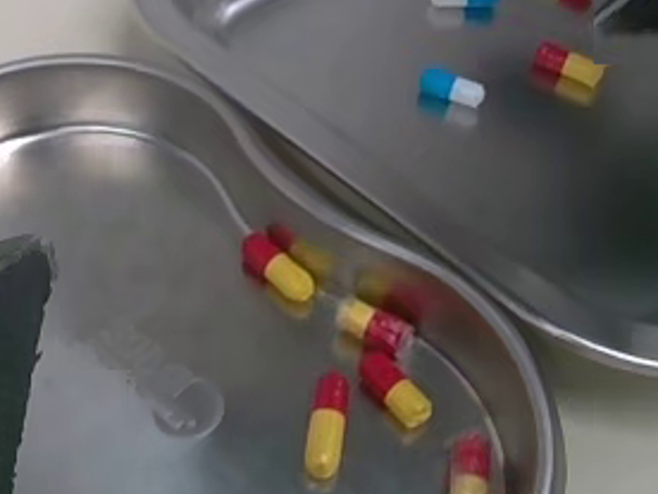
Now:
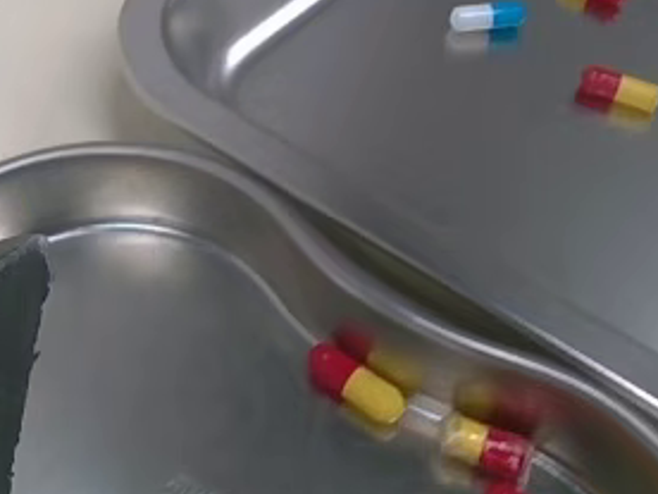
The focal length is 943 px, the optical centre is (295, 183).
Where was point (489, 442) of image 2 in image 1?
[373, 320]
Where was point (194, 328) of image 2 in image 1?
[155, 213]
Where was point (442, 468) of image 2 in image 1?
[337, 341]
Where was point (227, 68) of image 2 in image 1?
[226, 13]
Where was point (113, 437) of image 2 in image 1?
[73, 286]
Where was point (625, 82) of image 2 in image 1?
[572, 59]
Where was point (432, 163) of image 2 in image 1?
[387, 109]
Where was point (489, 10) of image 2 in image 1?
out of view
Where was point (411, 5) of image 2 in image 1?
out of view
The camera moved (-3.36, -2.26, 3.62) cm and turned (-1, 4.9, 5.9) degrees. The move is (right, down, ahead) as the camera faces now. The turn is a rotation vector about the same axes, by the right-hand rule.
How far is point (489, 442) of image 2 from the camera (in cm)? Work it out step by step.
Same point in image 1: (373, 320)
Lens distortion: small
Corrected for the turn = (373, 320) rotated by (1, -4.9, -5.9) degrees = (305, 298)
Disparity in x = 305 - 489 = -184 px
Pixels from centre = 305 - 295 = 10 px
Depth = (focal length * move right - pixels from centre * move ahead) / disparity = (943 * (-3.36) - 10 * 3.62) / (-184) = (-3168.48 - 36.2) / (-184) = -3204.68 / (-184) = 17.4 cm
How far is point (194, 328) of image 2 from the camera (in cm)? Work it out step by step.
Same point in image 1: (155, 213)
Lens distortion: small
Corrected for the turn = (155, 213) rotated by (1, -4.9, -5.9) degrees = (75, 216)
Disparity in x = 75 - 194 = -119 px
Pixels from centre = 75 - 295 = -220 px
Depth = (focal length * move right - pixels from centre * move ahead) / disparity = (943 * (-3.36) - (-220) * 3.62) / (-119) = (-3168.48 - (-796.4)) / (-119) = -2372.08 / (-119) = 19.9 cm
